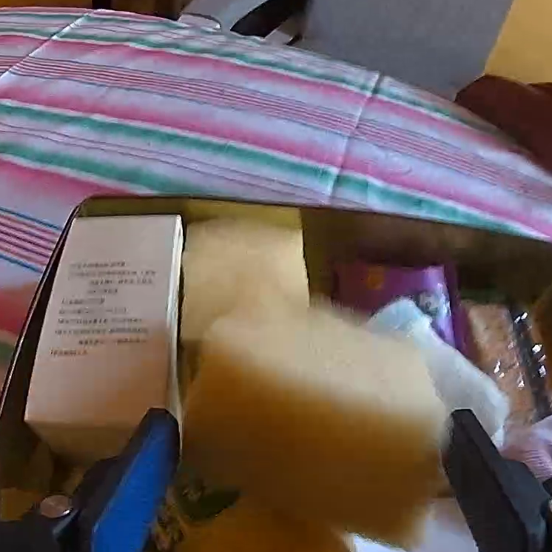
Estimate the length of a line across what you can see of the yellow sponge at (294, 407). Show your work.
Real size ~ 6.9 cm
Edge pixels: (196, 377), (440, 452)
Size in the image = sqrt((440 - 196)**2 + (452 - 377)**2) = 255 px
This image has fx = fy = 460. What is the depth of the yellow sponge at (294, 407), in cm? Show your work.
Distance = focal length * real size / size in the image = 460 * 6.9 / 255 = 12.4 cm
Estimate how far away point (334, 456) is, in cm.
11.4
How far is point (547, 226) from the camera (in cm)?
31.4
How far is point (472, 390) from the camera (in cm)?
17.3
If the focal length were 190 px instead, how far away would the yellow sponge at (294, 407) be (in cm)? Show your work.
Distance = focal length * real size / size in the image = 190 * 6.9 / 255 = 5.1 cm
